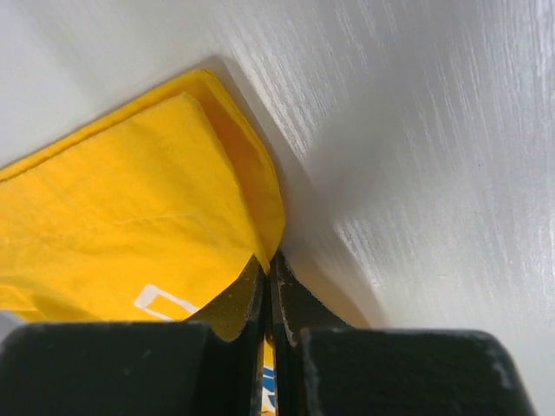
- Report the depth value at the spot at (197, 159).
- Looks like 0.118m.
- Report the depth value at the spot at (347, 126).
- Looks like 0.093m.
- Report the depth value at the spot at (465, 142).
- Looks like 0.084m.
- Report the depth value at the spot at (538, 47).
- Looks like 0.066m.
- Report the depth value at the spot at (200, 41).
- Looks like 0.091m.
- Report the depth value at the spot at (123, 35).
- Looks like 0.099m.
